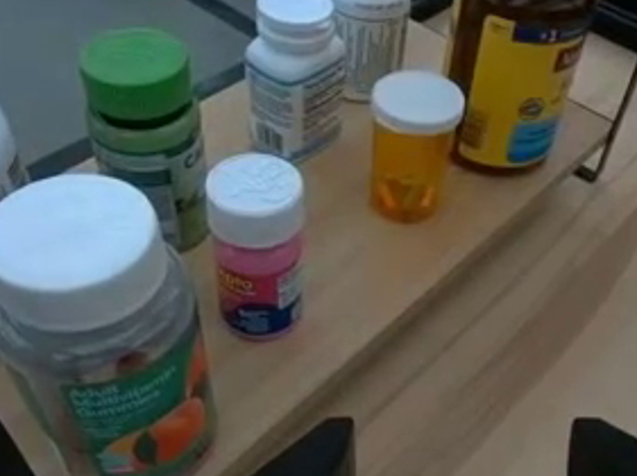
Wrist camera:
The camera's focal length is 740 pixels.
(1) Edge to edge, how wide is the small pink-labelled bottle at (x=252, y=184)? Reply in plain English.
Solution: My estimate is 0.034 meters.
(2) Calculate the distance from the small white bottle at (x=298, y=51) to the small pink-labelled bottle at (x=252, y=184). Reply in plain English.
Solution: Estimated: 0.118 meters.
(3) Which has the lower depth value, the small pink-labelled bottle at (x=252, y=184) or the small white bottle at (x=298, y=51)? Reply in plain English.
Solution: The small pink-labelled bottle is nearer the lens.
